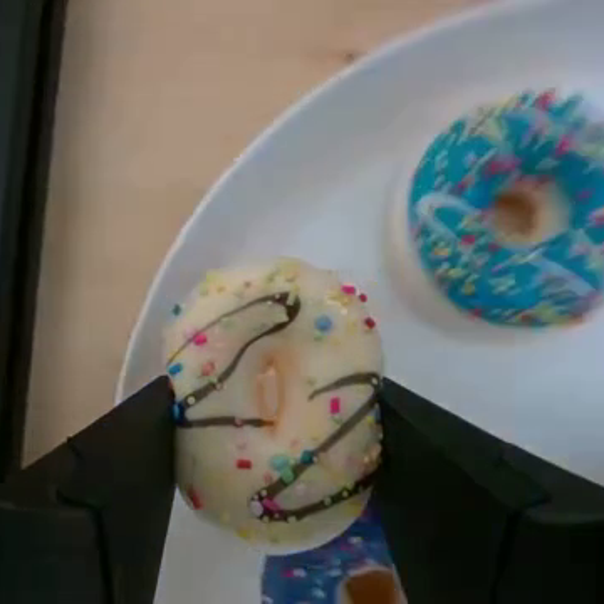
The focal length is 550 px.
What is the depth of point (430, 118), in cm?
10.4
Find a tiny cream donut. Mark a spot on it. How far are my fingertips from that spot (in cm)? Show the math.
Where the fingertips would meet: at (274, 402), depth: about 11.0 cm
Tiny cream donut: at (274, 354), depth: about 9.5 cm
Forward = object depth - fingertip depth = 9.5 - 11.0 = -1.5 cm
Right of the fingertips: about -0.1 cm
Down from the fingertips: about -1.1 cm
Straight-line distance = sqrt(forward^2 + right^2 + down^2) = sqrt((-1.5)^2 + (-0.1)^2 + (-1.1)^2) = 1.9 cm
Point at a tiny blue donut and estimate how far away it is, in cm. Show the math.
Pixel: (531, 190)
Edges: (530, 91), (530, 326)
Size in the image = 326 - 91 = 235 px
Actual size: about 4.4 cm
Distance = focal length * actual size / size in the image = 550 * 4.4 / 235 = 10.3 cm
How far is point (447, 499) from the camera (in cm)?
7.0
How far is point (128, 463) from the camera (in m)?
0.069
